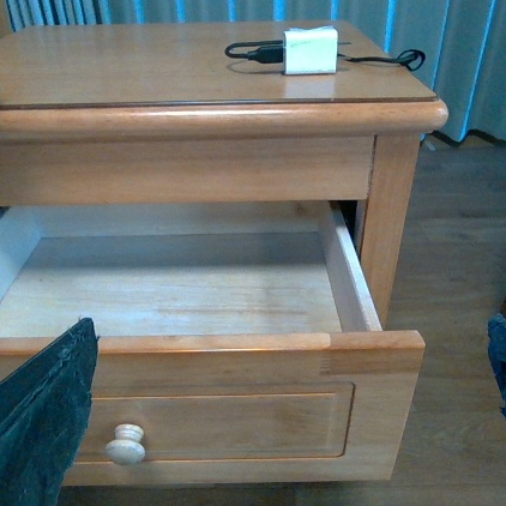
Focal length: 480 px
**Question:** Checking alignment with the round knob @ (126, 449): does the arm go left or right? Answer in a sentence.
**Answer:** The side of the gripper that the round knob @ (126, 449) is on is the left.

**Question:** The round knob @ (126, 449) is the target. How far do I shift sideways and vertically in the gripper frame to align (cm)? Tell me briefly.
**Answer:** It's 8.2 centimeters to the left and 19.7 centimeters down.

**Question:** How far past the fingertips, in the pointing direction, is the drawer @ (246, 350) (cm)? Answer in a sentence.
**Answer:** Moving straight along its axis, the tool tip reaches the level of the drawer @ (246, 350) after 12.6 centimeters.

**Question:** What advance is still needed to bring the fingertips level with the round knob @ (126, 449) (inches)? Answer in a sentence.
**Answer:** Counting only the direction the gripper points, the round knob @ (126, 449) is ahead of the jaw tips by 4.2 inches.

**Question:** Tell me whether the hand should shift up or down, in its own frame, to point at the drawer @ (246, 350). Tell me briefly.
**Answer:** The gripper should go down.

